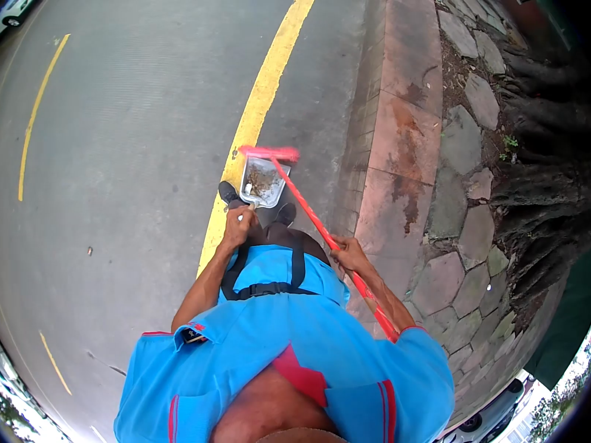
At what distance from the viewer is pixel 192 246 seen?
1366 mm

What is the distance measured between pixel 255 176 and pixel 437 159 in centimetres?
103.9

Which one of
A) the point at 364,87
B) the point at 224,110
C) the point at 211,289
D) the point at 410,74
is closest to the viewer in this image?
the point at 211,289

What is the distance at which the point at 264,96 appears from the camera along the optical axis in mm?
1222

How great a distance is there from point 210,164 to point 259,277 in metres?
1.01

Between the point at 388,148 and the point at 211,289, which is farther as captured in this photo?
the point at 388,148

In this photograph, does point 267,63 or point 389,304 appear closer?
point 389,304

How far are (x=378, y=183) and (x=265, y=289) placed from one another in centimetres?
76.5

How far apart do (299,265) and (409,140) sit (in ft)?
2.80

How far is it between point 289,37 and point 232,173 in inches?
39.98

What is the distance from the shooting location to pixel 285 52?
1180mm

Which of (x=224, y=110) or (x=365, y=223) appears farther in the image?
(x=224, y=110)

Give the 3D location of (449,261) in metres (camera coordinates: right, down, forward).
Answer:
(0.921, 0.242, 1.115)

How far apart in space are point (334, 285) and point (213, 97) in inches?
50.46

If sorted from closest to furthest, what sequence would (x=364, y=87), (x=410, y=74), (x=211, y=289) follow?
1. (x=211, y=289)
2. (x=410, y=74)
3. (x=364, y=87)

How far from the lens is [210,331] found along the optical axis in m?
0.24

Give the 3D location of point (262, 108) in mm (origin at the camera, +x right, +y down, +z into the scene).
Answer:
(-189, -681, 1235)

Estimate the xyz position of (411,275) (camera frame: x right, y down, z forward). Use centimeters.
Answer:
(64.0, 29.3, 110.5)

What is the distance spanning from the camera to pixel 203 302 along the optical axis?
0.42m

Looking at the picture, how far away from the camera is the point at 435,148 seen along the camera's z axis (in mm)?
982

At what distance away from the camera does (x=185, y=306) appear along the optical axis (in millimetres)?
405

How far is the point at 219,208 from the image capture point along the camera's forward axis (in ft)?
4.32

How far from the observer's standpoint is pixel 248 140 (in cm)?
126.3
